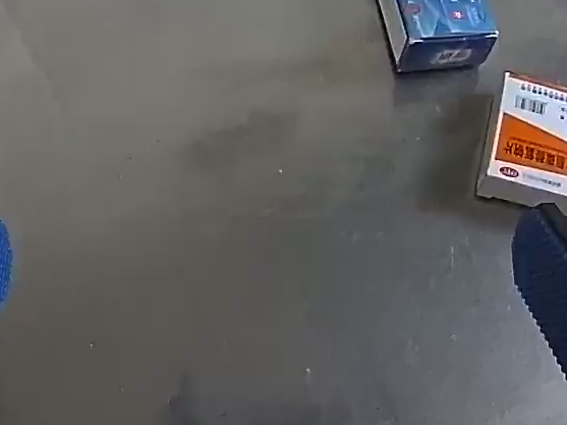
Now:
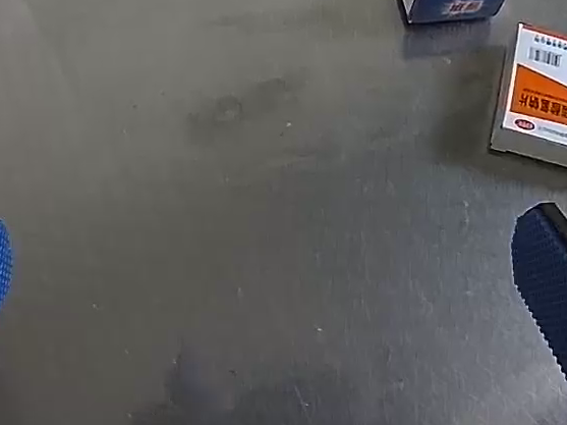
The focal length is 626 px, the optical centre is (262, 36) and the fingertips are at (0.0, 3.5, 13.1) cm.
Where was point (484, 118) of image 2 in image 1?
[471, 166]
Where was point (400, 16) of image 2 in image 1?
[390, 66]
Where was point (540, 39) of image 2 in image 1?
[526, 87]
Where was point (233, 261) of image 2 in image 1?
[226, 301]
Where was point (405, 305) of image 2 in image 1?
[392, 348]
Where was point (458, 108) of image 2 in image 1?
[446, 156]
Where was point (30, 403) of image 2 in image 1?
out of view
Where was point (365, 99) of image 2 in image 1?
[356, 147]
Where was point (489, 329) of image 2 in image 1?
[472, 373]
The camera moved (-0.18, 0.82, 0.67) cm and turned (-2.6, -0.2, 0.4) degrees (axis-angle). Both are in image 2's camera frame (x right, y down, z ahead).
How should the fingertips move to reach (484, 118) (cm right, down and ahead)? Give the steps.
Match in image 1: (471, 166)
Lens distortion: too large to triangulate
Estimated depth ≈ 23.7 cm
Right of the camera ≈ 8.9 cm
Down from the camera ≈ 3.2 cm
From the fingertips = (right, down, depth) - fingertips = (8.9, 3.2, 23.7) - (0.0, 3.5, 13.1) = (8.9, -0.3, 10.6) cm
Between the fingers? no
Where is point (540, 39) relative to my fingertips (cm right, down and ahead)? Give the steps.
Match in image 1: (526, 87)
Lens distortion: too large to triangulate
Estimated depth ≈ 23.5 cm
Right of the camera ≈ 11.2 cm
Down from the camera ≈ 0.1 cm
From the fingertips = (right, down, depth) - fingertips = (11.2, 0.1, 23.5) - (0.0, 3.5, 13.1) = (11.2, -3.4, 10.4) cm
Between the fingers? no
